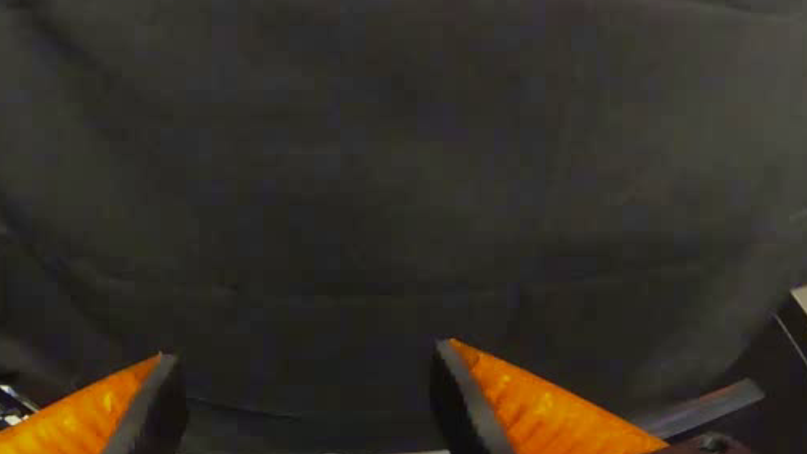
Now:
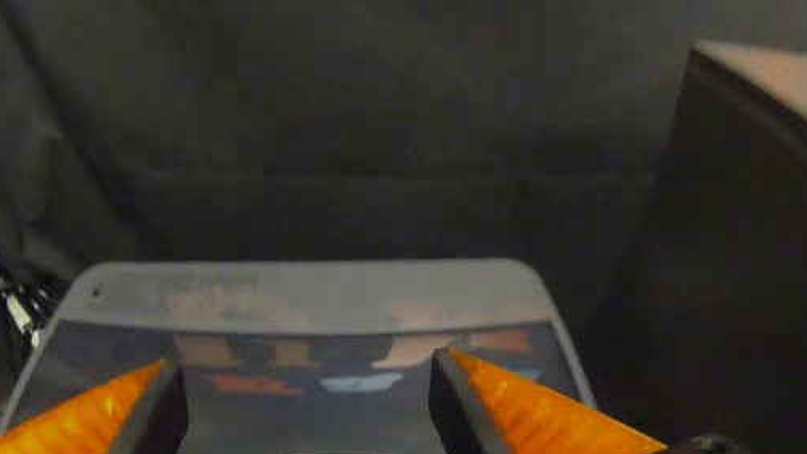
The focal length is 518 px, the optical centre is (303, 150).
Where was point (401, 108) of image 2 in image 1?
[389, 229]
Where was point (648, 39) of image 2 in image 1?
[679, 139]
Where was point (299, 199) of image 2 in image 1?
[272, 316]
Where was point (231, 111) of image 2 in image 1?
[190, 230]
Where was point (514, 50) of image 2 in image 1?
[526, 163]
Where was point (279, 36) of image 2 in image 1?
[242, 151]
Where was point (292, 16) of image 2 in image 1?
[257, 129]
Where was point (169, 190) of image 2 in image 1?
[128, 300]
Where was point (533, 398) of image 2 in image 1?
on the gripper
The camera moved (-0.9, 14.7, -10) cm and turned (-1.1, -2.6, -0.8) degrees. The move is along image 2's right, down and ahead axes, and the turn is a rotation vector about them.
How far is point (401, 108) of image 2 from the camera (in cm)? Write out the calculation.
Match in image 1: (389, 229)
Lens distortion: too large to triangulate
Depth ≈ 63.5 cm
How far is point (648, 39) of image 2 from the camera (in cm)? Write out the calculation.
Match in image 1: (679, 139)
Lens distortion: too large to triangulate
Depth ≈ 54.0 cm
